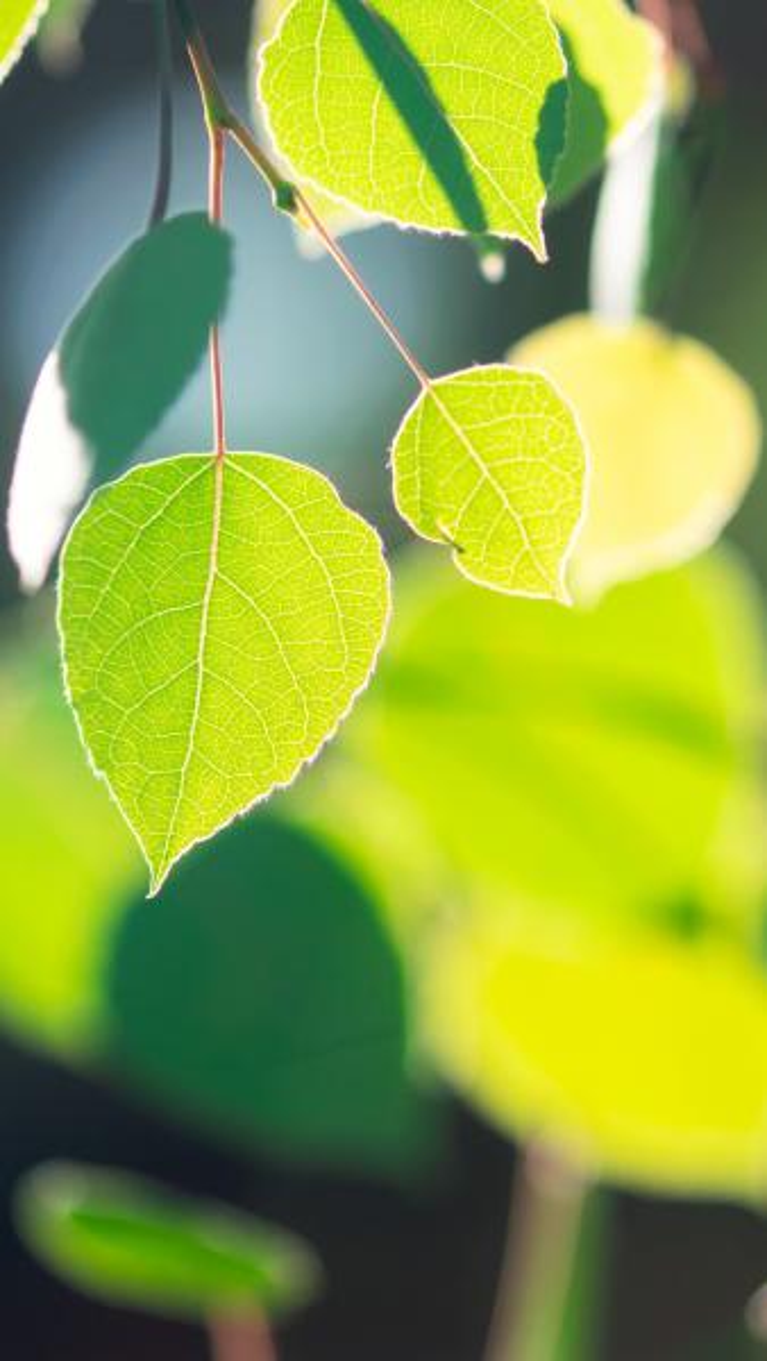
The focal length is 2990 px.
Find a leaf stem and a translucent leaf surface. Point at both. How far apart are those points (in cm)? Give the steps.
Leaf stem: pixel (214, 330), depth ~ 34.6 cm
Translucent leaf surface: pixel (214, 636), depth ~ 33.5 cm
Difference across the image ~ 3.6 cm
Depth difference = 34.6 - 33.5 = 1.1 cm
Total distance = sqrt(difference across the image**2 + depth difference**2) = sqrt(3.6**2 + 1.1**2) = 3.8 cm
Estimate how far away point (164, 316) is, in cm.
34.2
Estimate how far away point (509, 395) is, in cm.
34.3
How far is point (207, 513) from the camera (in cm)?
33.9
